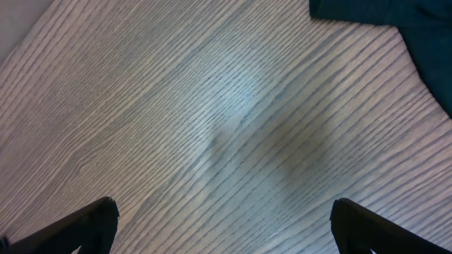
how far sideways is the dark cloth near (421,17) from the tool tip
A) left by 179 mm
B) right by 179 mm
B

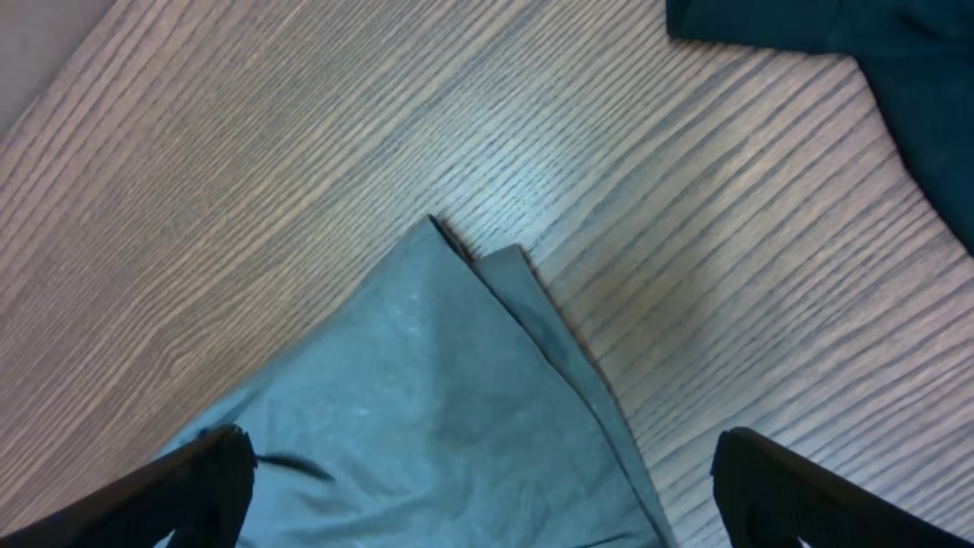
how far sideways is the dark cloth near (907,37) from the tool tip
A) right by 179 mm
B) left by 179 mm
A

